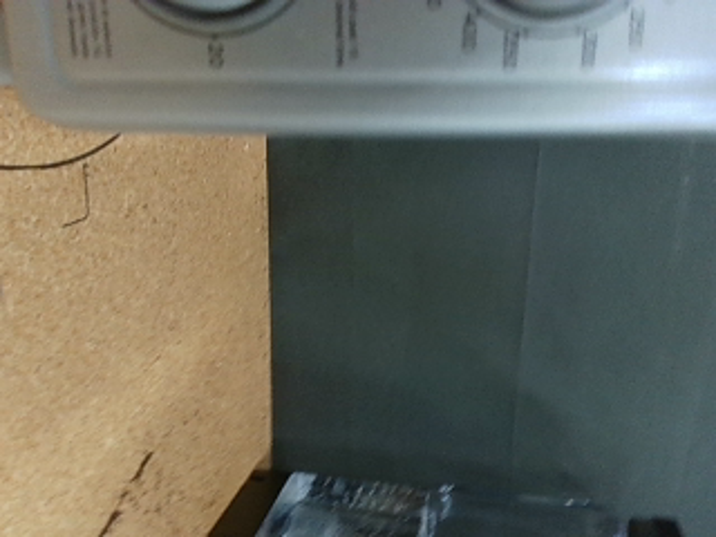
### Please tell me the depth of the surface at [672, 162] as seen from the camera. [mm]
439 mm

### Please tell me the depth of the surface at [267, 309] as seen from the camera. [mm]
525 mm

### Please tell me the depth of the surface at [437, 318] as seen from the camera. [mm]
501 mm

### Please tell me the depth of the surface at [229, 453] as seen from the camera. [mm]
468 mm

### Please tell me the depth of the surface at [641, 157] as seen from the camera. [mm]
442 mm

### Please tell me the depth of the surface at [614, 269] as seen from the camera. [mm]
463 mm

